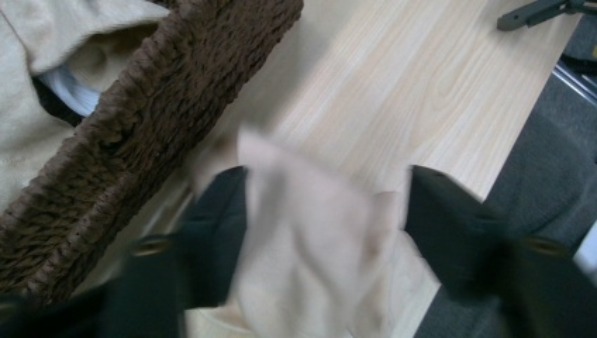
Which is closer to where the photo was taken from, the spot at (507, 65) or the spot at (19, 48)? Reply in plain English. Looks like the spot at (19, 48).
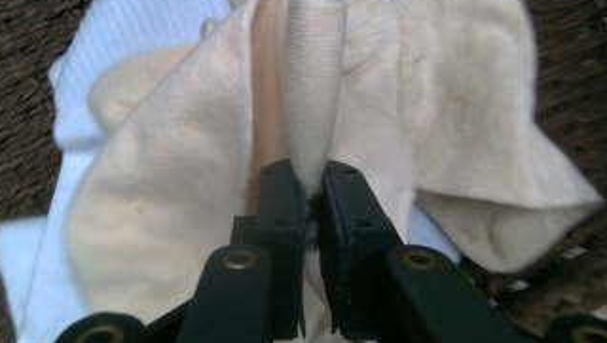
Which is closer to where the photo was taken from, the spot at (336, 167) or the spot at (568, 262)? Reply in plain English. Looks like the spot at (336, 167).
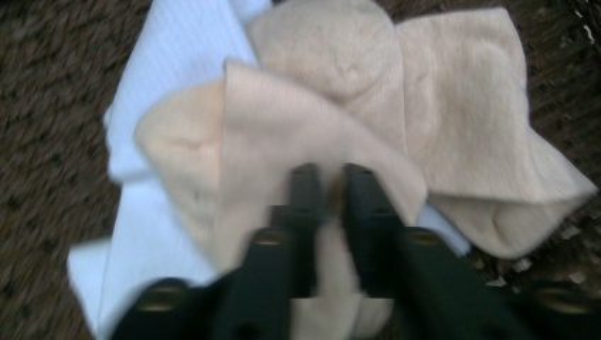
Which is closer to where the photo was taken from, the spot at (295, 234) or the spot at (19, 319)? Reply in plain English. Looks like the spot at (295, 234).
